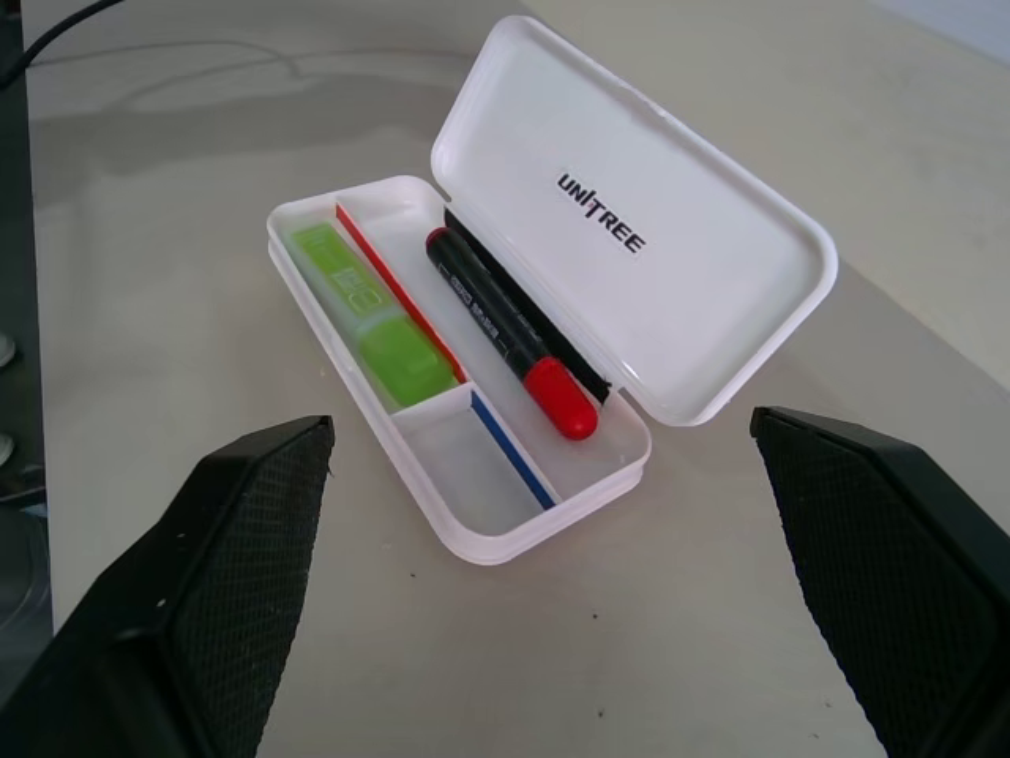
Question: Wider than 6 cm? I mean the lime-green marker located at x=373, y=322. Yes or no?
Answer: no

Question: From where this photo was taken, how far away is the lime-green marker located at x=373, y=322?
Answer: 25.3 cm

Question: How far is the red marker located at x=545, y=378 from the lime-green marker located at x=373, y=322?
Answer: 7.4 cm

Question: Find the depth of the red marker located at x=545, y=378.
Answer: 24.1 cm

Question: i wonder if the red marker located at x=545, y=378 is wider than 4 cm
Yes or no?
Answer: no

